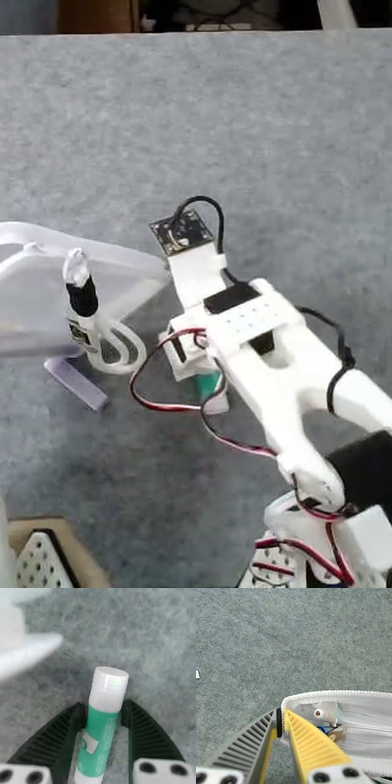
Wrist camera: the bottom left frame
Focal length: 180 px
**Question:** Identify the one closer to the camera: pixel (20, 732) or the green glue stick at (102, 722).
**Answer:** the green glue stick at (102, 722)

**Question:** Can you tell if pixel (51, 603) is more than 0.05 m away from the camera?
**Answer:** yes

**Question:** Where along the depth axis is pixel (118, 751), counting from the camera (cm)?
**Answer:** around 13.0 cm

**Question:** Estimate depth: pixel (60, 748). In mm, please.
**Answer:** around 90 mm

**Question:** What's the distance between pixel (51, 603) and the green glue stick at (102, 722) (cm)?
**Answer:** around 7.2 cm

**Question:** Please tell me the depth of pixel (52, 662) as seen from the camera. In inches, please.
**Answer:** around 4.4 in

